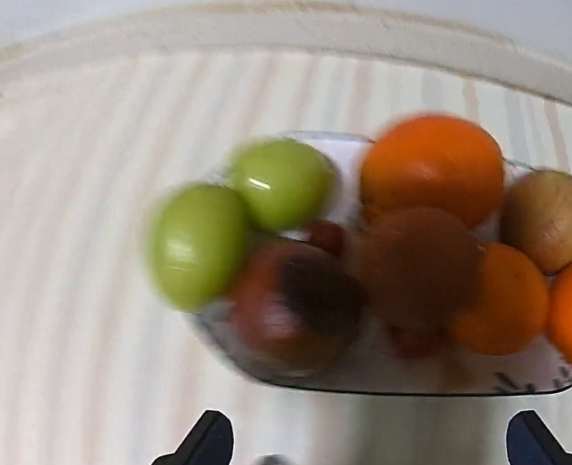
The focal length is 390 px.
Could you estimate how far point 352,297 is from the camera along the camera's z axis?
167 millimetres

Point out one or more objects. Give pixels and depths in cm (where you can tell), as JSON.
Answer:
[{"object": "glass plate", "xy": [429, 387]}, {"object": "dark red fruit", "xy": [296, 307], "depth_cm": 15.9}, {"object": "tan apple", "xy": [553, 222], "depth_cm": 17.8}, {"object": "brown fuzzy fruit", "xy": [416, 269], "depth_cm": 14.8}]

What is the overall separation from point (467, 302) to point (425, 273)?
31 mm

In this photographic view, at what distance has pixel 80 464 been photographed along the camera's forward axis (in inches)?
7.72

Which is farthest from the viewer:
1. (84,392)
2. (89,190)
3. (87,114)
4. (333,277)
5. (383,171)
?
(87,114)

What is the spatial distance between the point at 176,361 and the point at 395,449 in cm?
14.0

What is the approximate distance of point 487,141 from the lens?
0.608 ft

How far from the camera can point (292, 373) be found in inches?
6.92

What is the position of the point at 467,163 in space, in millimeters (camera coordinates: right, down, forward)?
(88, -37, 178)

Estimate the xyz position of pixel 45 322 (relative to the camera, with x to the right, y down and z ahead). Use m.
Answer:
(-0.179, 0.054, 0.241)

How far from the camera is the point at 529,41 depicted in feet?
0.905

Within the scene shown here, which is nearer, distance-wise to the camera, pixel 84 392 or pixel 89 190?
pixel 84 392

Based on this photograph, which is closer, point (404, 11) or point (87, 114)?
point (404, 11)

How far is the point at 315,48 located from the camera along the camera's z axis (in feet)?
1.092

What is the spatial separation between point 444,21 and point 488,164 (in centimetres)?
19.0

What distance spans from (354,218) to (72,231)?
0.212m

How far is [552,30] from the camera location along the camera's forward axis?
25.5 cm

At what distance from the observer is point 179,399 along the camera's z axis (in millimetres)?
212
